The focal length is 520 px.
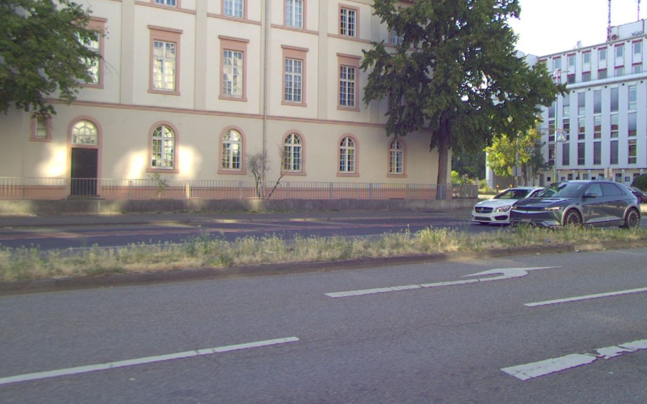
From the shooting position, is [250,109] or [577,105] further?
[577,105]

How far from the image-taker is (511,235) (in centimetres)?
1128

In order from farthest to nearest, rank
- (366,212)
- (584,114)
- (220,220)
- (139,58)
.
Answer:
(584,114)
(139,58)
(366,212)
(220,220)

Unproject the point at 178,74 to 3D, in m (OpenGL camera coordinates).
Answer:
(-7.32, 6.23, -26.16)

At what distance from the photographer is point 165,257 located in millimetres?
7819

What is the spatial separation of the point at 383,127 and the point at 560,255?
20.0 meters

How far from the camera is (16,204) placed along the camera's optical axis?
64.1 ft

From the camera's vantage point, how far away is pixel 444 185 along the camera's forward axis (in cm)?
3436

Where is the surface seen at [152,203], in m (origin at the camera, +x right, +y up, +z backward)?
(-7.10, -0.03, -21.77)

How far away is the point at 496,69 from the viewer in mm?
26846

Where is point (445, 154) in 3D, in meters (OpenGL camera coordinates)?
(8.13, 3.04, -34.26)

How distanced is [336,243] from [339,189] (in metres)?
21.2

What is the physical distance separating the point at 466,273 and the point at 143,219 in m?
13.8

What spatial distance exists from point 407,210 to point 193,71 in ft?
41.8

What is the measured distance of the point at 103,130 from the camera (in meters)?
24.6

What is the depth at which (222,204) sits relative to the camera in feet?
76.0

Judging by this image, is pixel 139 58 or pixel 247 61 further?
pixel 247 61

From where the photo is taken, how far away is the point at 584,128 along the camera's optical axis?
75.1 metres

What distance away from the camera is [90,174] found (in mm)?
24598

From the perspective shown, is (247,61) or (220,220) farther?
(247,61)

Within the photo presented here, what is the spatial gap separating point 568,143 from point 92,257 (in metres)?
81.0

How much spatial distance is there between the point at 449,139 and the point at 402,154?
3076mm

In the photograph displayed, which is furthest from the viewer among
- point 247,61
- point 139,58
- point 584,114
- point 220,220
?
point 584,114
